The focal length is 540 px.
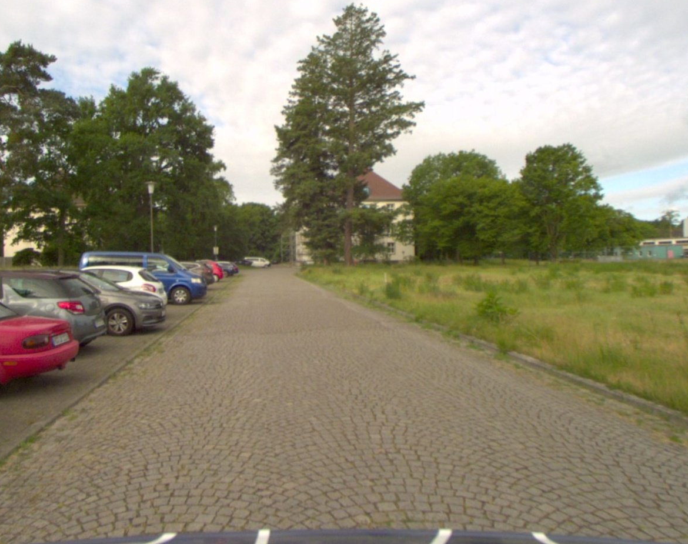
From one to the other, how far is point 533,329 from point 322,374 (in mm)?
5505

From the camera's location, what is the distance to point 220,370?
809 cm

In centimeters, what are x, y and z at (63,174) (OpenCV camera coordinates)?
(-3072, -1055, 5424)

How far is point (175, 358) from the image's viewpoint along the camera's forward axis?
30.1 ft

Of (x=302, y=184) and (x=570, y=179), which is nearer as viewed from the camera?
(x=570, y=179)

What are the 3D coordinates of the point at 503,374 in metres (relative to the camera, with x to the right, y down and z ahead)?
(2.31, 1.54, 8.52)

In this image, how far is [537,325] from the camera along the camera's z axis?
11.2 m

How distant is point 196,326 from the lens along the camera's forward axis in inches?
539

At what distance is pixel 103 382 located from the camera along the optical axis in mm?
7267

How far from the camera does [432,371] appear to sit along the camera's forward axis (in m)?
8.25

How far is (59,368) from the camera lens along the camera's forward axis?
6.07 m

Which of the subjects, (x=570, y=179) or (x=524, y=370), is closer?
(x=524, y=370)

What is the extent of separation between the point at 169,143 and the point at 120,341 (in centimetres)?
6213

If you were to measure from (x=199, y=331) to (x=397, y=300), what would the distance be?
7446 millimetres

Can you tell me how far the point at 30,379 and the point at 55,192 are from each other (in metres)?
49.5

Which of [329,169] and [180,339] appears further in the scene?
[329,169]

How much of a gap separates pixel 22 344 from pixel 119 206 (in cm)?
5397

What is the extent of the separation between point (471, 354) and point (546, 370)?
1850mm

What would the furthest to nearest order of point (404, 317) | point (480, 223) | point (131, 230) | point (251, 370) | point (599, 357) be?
point (480, 223)
point (131, 230)
point (404, 317)
point (599, 357)
point (251, 370)

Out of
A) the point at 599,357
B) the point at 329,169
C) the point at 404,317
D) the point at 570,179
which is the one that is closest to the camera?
the point at 599,357

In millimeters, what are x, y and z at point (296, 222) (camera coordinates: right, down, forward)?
(-5820, -5688, 61753)

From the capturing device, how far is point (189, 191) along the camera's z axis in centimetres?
7609

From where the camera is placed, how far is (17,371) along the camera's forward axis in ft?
18.3
